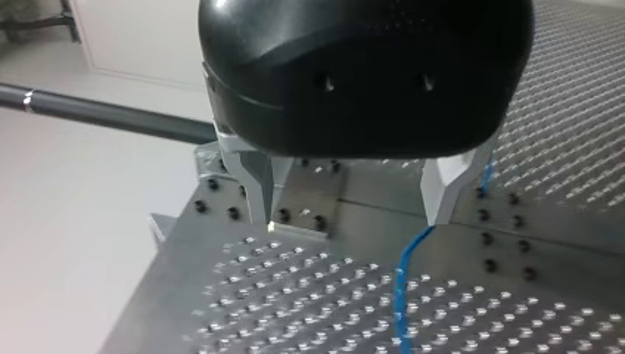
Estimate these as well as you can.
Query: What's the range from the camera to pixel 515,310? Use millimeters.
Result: That's 333 mm.
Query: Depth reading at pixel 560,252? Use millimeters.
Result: About 378 mm from the camera.
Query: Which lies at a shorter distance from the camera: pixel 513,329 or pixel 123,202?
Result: Pixel 513,329, it seems.
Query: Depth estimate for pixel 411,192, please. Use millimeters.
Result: Approximately 420 mm.
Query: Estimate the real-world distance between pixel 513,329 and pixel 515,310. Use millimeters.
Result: I get 20 mm.
